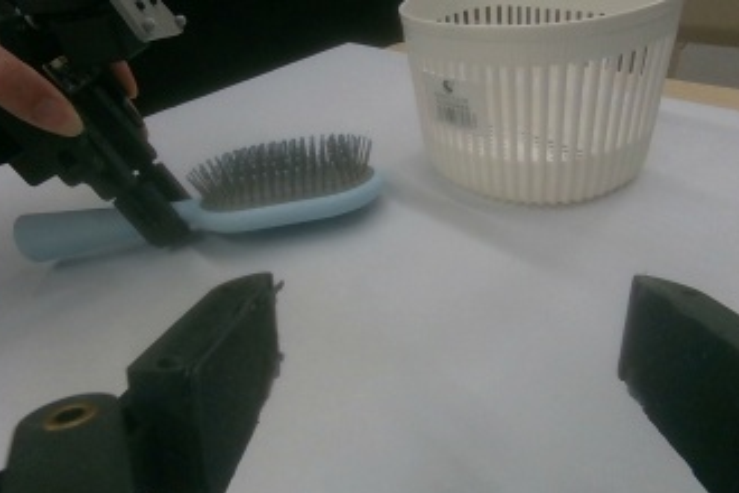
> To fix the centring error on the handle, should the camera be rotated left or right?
Left.
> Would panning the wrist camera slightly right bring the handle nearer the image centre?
No.
